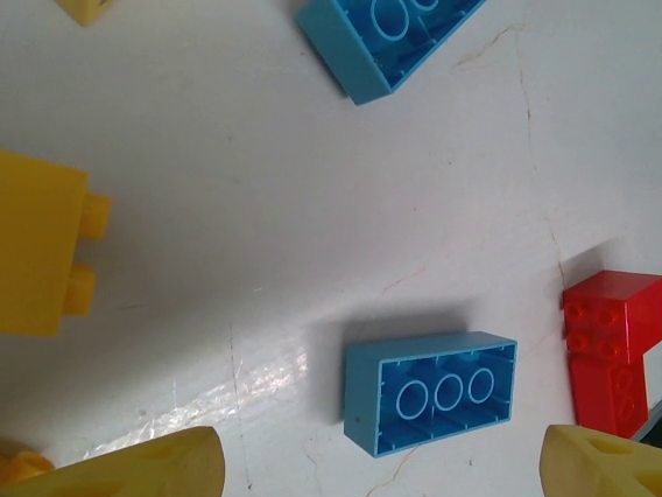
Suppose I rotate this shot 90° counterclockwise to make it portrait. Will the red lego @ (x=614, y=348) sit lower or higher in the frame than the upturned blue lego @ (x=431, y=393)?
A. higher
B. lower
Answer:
A
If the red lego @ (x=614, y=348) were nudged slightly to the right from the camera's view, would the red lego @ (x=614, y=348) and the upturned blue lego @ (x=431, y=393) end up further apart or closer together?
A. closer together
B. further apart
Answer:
B
